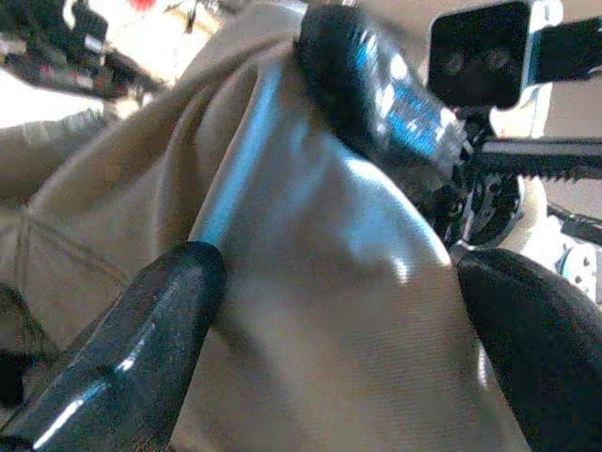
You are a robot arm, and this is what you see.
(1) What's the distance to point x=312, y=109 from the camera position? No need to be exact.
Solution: 0.09 metres.
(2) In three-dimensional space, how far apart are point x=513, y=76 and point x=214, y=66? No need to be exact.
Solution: 0.10 metres.
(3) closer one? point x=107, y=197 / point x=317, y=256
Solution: Point x=317, y=256.
